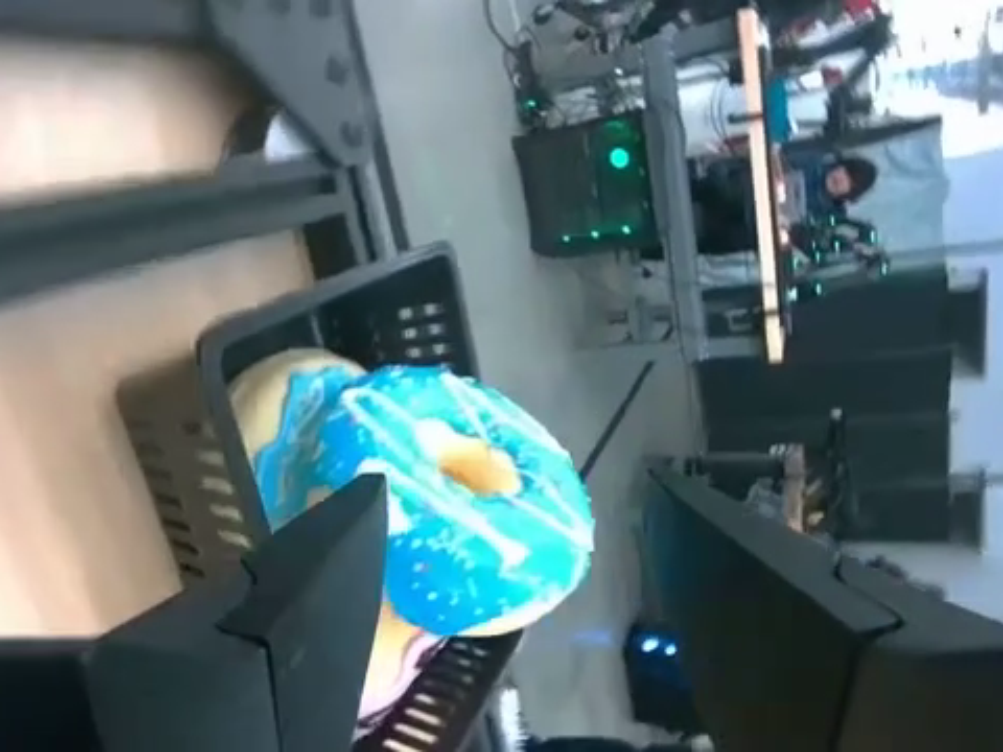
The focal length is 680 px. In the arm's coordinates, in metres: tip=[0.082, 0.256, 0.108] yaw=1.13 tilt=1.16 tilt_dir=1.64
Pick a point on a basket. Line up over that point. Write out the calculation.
Basket: at (381, 314)
Going straight down, the gripper lands at: (57, 487)
Offset right in the picture ≈ 0.090 m
Offset up in the picture ≈ 0.057 m
Picture right, in the arm's axes = (cos(yaw), sin(yaw)) = (cos(1.13), sin(1.13)) = (0.427, 0.904)
Picture up, in the arm's axes = (-sin(yaw), cos(yaw)) = (-0.904, 0.427)
Move = offset right × picture right + offset up × picture up = 0.090 × (0.427, 0.904) + 0.057 × (-0.904, 0.427) = (-0.013, 0.106) m
Goal = tip + move = (0.082, 0.256) + (-0.013, 0.106) = (0.069, 0.362) m
Length of the move = √((-0.013)² + 0.106²) = 0.107 m
Lined up before moving (within 0.02 m)? 0.107 ≥ 0.02, so no
